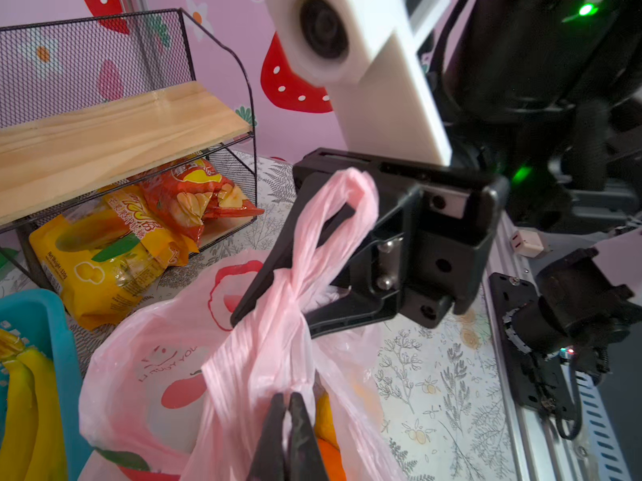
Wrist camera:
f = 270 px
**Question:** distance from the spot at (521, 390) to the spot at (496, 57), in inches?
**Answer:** 15.4 inches.

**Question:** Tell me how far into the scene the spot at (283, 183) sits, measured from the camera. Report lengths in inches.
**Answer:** 22.1 inches.

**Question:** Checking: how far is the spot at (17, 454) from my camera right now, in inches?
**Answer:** 8.0 inches.

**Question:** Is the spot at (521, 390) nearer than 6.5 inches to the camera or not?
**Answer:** No.

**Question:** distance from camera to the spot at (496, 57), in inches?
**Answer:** 5.6 inches.

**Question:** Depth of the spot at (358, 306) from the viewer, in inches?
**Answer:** 5.3 inches.

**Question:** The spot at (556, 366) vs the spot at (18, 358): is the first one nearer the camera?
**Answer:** No.

